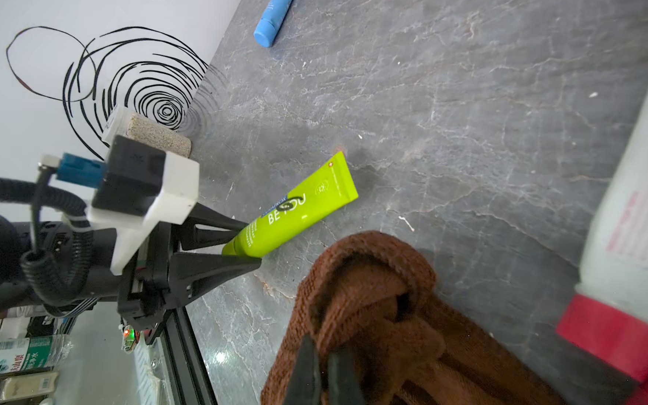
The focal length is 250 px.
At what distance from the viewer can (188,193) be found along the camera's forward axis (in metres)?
0.140

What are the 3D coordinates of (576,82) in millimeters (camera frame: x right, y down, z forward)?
(149, -66, 146)

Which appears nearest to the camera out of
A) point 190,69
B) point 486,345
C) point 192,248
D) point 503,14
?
point 486,345

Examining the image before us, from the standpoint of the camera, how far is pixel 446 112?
190 millimetres

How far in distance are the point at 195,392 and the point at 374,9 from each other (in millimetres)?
446

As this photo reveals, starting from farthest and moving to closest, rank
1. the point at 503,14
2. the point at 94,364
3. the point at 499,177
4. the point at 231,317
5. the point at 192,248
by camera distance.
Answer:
the point at 94,364
the point at 231,317
the point at 192,248
the point at 503,14
the point at 499,177

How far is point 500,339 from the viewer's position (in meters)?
0.137

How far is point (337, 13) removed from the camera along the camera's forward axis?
0.312 m

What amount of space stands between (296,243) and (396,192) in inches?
4.33

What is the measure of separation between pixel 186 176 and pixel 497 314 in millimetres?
193

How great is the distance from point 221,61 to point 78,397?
0.692 metres

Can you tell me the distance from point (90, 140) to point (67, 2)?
238 millimetres

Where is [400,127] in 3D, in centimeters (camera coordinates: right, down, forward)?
(6.5, -6.0, 21.2)

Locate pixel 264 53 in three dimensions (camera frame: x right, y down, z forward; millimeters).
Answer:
(-97, -228, 405)

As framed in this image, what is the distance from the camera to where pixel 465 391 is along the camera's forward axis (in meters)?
0.119

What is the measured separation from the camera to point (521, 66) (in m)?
0.167

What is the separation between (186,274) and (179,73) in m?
0.580

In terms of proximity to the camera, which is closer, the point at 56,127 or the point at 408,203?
the point at 408,203

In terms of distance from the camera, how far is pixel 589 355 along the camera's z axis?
117mm

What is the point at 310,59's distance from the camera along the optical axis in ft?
1.049

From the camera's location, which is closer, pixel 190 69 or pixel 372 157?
pixel 372 157

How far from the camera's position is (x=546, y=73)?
157 mm
